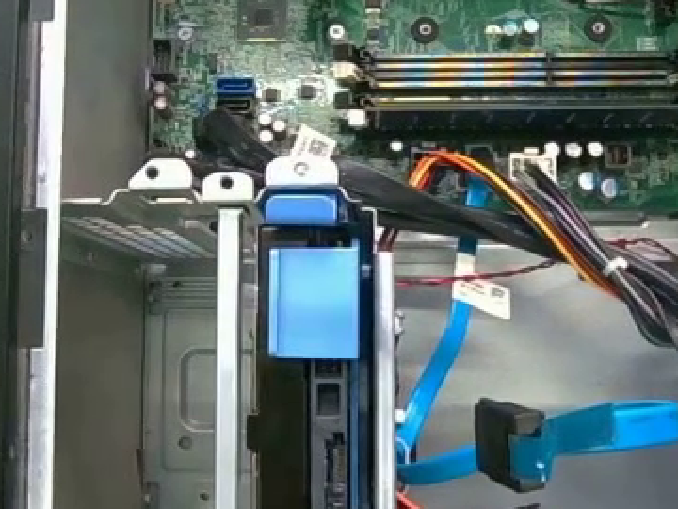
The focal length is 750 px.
whats closer to the camera the point at x=4, y=129 or the point at x=211, y=468
A. the point at x=211, y=468
B. the point at x=4, y=129
B
Is the point at x=373, y=419 further back in the scene than the point at x=134, y=374?
A. No
B. Yes
A
distance camera the point at x=665, y=372
A. 32.8 cm
B. 46.8 cm
A
